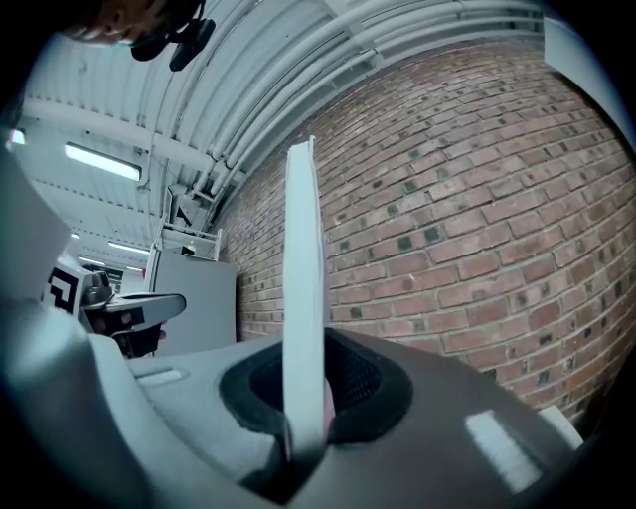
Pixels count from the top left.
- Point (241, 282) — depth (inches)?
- 40.0 in.
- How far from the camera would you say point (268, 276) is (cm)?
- 80.2 cm.
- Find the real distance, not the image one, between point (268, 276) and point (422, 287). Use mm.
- 718 mm.
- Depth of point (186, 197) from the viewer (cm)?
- 150.2 cm.
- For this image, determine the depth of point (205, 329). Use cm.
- 67.6 cm.
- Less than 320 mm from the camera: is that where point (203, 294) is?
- No.
